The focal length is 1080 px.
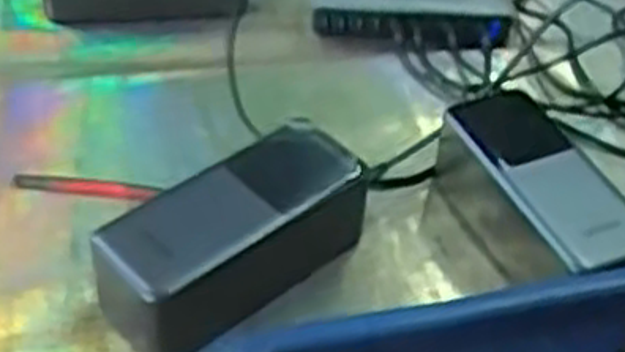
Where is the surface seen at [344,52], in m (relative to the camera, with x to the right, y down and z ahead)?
(0.020, -0.077, 0.675)

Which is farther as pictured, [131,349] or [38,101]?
[38,101]

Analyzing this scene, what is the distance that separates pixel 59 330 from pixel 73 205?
0.275 feet

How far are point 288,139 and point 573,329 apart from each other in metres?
0.172

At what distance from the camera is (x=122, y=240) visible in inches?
19.31

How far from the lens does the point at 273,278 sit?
1.686ft

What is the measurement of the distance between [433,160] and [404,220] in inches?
1.65

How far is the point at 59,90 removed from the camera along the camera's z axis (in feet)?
2.059

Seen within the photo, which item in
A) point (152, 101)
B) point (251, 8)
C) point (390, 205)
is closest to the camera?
point (390, 205)

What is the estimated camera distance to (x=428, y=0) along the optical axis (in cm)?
68.6

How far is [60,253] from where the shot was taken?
0.540 metres

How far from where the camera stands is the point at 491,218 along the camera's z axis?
1.828ft

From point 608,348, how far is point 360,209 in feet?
0.470

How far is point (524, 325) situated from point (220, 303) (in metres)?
0.141

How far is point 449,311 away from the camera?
42.9cm

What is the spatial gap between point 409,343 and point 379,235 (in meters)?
0.132

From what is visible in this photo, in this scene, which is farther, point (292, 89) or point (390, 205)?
point (292, 89)

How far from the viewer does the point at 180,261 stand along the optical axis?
482 mm

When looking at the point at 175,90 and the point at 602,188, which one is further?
the point at 175,90

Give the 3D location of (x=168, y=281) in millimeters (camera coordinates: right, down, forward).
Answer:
(-61, 45, 472)

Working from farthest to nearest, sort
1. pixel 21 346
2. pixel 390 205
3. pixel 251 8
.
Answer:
pixel 251 8 → pixel 390 205 → pixel 21 346

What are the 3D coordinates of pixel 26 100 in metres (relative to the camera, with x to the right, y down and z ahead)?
(-0.158, -0.042, 0.615)

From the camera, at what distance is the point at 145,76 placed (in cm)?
64.9
